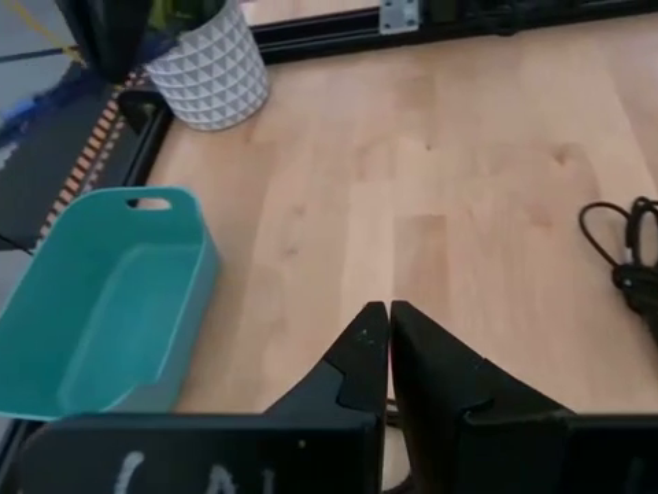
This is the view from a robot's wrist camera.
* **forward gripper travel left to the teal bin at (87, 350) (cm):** 25
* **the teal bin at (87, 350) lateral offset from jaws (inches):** left 10
